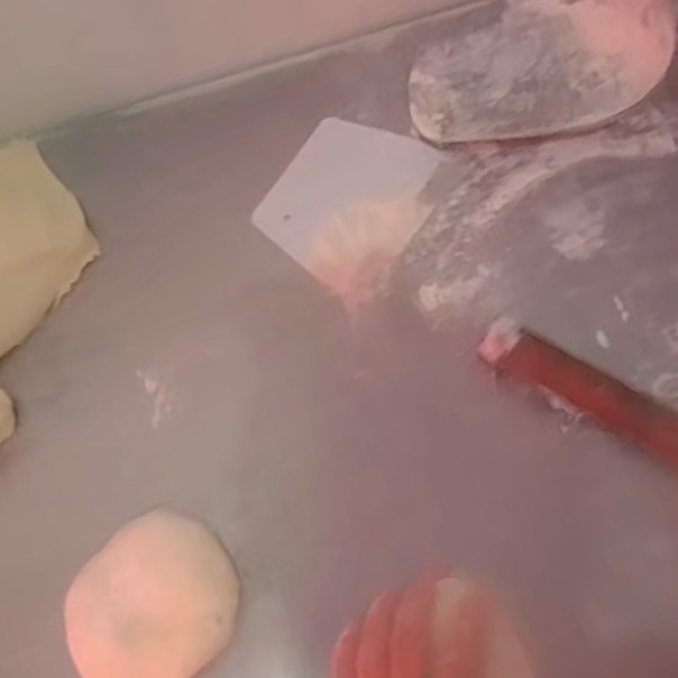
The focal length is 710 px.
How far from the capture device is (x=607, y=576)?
47.1cm

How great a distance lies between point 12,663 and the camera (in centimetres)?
45.5

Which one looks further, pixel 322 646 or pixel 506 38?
pixel 506 38

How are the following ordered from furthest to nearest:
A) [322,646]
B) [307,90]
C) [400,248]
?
[307,90]
[400,248]
[322,646]

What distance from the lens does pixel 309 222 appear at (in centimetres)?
55.9

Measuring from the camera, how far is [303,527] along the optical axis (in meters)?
0.47

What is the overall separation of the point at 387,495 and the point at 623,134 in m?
0.36

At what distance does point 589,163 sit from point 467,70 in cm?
13.0

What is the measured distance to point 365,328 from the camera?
523 mm

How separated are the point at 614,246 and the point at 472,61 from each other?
0.20 m

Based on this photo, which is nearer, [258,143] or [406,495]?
[406,495]

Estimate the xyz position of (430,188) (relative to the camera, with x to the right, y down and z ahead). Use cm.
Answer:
(7.4, -12.2, 57.2)

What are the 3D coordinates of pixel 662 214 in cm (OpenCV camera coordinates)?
(25.8, -9.9, 56.2)

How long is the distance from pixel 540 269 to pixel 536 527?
0.19 meters

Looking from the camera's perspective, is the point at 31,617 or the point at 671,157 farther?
the point at 671,157

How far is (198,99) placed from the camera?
1.982ft

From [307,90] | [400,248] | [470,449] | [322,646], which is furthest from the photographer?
[307,90]

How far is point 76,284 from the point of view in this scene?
21.60 inches

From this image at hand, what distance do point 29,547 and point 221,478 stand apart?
0.430 feet

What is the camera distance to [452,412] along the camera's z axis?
0.51 m

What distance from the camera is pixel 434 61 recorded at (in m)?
0.60

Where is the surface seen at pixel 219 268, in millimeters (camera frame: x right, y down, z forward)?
(-90, -53, 542)

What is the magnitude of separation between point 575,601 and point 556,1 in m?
0.48
